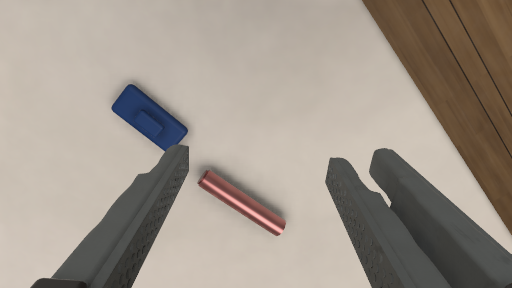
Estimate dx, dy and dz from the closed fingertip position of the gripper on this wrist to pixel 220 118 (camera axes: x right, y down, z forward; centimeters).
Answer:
(-4.6, -4.4, 19.4)

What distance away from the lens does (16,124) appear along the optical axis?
14.43 inches

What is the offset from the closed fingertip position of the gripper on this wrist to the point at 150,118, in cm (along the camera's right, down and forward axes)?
(-12.7, -4.2, 17.3)

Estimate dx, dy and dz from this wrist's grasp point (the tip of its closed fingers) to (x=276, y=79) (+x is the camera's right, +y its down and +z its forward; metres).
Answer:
(0.023, -0.089, 0.176)

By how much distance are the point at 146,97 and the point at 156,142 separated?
0.057m

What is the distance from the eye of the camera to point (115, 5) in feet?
1.035

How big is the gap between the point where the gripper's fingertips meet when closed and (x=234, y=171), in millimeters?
225

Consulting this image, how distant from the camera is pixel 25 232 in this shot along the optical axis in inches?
16.88

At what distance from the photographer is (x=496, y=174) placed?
1.215m

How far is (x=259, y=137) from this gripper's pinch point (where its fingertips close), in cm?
20.4

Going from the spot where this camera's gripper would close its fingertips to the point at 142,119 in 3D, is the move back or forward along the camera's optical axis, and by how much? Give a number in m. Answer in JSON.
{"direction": "forward", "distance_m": 0.172}

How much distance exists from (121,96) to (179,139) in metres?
0.084

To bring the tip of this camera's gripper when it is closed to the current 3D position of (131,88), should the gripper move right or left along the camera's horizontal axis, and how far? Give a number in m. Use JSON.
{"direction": "left", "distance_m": 0.148}

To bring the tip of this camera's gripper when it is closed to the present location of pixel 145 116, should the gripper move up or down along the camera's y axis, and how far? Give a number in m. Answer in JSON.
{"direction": "up", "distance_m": 0.044}

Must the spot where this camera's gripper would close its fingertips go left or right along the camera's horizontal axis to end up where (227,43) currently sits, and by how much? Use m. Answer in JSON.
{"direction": "left", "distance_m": 0.034}

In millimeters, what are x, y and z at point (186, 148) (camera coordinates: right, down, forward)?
(-39, 2, 159)

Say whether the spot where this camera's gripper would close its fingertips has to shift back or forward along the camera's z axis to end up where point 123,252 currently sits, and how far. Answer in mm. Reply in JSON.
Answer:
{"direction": "back", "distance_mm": 84}

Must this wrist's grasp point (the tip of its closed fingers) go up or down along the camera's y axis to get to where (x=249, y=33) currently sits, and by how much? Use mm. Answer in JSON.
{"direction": "up", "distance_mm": 137}

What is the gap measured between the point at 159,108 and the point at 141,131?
0.125ft

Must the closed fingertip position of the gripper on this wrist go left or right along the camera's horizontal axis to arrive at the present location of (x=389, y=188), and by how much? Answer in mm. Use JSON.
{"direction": "right", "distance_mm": 65}
